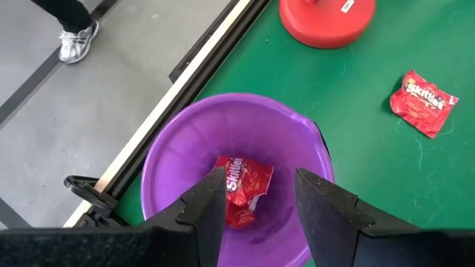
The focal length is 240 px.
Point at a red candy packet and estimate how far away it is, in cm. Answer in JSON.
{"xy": [248, 174], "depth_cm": 29.9}
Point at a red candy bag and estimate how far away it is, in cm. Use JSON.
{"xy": [423, 104], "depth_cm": 34.6}
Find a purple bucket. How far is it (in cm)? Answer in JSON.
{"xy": [234, 124], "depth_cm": 26.7}
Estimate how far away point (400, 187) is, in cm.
33.3
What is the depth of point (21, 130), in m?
1.25
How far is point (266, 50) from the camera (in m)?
0.38
